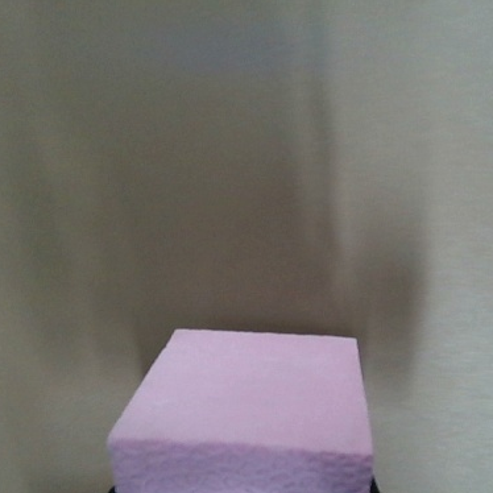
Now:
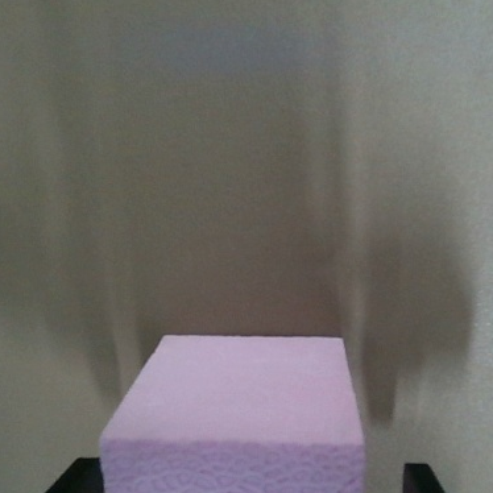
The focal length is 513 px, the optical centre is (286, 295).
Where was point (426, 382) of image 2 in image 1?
hidden
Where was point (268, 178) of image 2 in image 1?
[129, 280]
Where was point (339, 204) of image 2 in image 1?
[191, 301]
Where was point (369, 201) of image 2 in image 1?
[216, 298]
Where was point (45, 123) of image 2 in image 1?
out of view
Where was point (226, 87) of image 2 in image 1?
[86, 204]
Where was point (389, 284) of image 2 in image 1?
hidden
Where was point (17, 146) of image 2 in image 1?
out of view
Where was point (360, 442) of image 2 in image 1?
moved
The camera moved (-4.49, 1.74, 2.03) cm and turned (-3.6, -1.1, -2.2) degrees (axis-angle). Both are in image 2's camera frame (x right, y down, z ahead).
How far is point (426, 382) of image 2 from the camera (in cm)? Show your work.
Same point in image 1: hidden, so can't triangulate
Estimated depth ≈ 16.5 cm
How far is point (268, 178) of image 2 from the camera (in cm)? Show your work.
Same point in image 1: (129, 280)
Lens distortion: small
Without the rotation = (129, 280) rotated by (3.6, 1.1, 2.2) degrees = (140, 242)
Shift in x = 140 - 268 = -128 px
Pixels from centre = 140 - 286 = -146 px
Depth = (focal length × move right - pixels from centre × move ahead) / shift = (513 × (-4.49) - (-146) × 2.03) / (-128) = (-2303.37 - (-296.38)) / (-128) = -2006.99 / (-128) = 15.7 cm
